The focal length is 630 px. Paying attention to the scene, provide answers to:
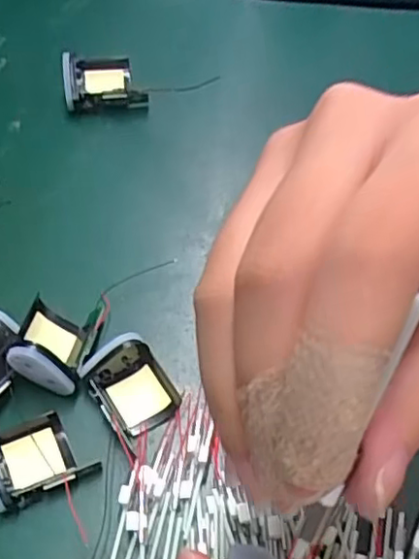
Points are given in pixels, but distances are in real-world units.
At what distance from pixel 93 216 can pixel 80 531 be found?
18.3 centimetres

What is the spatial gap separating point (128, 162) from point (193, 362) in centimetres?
14.6

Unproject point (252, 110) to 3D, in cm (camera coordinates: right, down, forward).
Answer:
(2.7, -10.9, 44.8)

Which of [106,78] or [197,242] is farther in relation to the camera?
[106,78]

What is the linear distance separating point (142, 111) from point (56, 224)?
0.355ft

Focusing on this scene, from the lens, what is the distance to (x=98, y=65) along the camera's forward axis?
434 millimetres

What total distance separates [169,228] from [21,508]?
17.8 centimetres

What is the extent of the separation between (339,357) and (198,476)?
0.643 feet

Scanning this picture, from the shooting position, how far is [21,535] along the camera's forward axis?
26.6 centimetres

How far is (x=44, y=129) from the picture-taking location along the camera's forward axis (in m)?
0.413

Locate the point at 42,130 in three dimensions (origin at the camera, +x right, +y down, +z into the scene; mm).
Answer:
(-107, -91, 413)

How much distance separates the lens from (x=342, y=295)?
0.344ft

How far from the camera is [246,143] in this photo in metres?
0.429

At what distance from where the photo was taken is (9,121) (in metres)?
0.416

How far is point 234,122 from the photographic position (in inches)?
17.37

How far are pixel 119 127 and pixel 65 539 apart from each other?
261 mm

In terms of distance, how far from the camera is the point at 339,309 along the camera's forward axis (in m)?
0.105

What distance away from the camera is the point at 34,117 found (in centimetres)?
42.0

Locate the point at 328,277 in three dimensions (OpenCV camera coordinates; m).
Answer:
(0.019, 0.000, 0.106)
